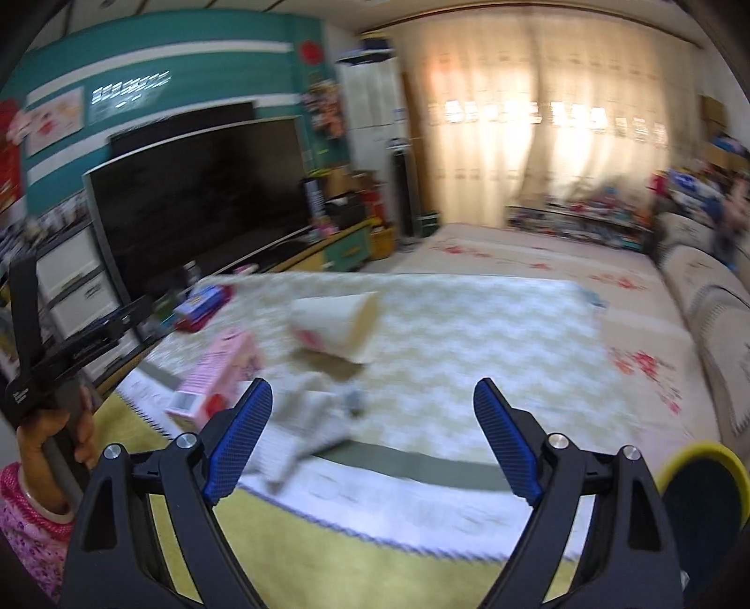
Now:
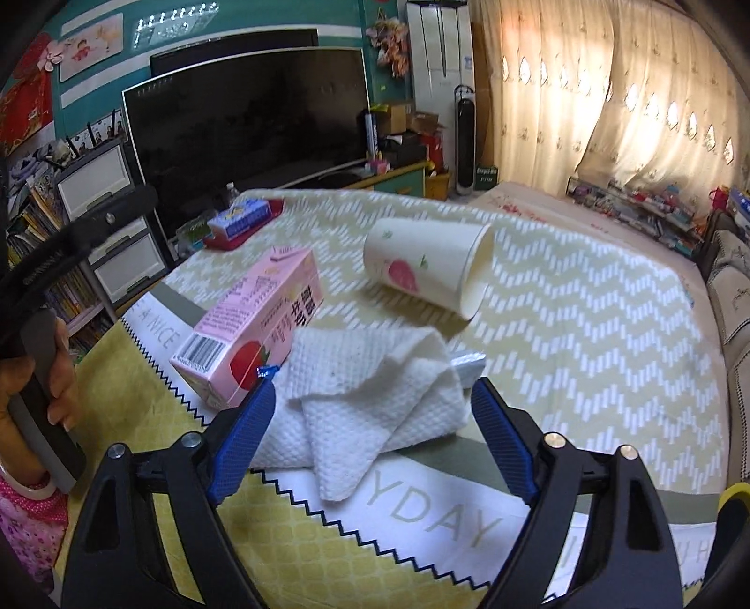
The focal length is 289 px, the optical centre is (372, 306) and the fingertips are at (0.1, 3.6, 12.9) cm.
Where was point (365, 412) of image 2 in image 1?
[285, 427]
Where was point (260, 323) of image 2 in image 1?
[220, 382]
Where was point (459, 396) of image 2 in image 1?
[343, 412]
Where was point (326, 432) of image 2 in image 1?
[263, 441]
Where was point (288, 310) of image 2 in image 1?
[238, 372]
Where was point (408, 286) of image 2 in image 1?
[321, 347]
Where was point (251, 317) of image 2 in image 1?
[214, 378]
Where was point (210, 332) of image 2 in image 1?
[189, 390]
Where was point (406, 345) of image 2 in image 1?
[299, 383]
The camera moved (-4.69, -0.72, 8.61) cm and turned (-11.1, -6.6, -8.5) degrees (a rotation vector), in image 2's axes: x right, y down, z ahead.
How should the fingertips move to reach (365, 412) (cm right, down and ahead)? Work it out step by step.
In image 1: (285, 427)
Lens distortion: too large to triangulate
Depth by eye ≈ 12.2 cm
Right of the camera ≈ -0.3 cm
Down from the camera ≈ 4.7 cm
Offset = (right, down, depth) - fingertips = (-0.3, 4.7, 12.2) - (0.1, 3.6, 12.9) = (-0.4, 1.1, -0.7) cm
Between the fingers? yes
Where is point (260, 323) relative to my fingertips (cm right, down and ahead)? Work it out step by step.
In image 1: (220, 382)
Lens distortion: too large to triangulate
Depth by eye ≈ 15.8 cm
Right of the camera ≈ -6.5 cm
Down from the camera ≈ 1.0 cm
Offset = (right, down, depth) - fingertips = (-6.5, 1.0, 15.8) - (0.1, 3.6, 12.9) = (-6.6, -2.6, 2.9) cm
Between the fingers? no
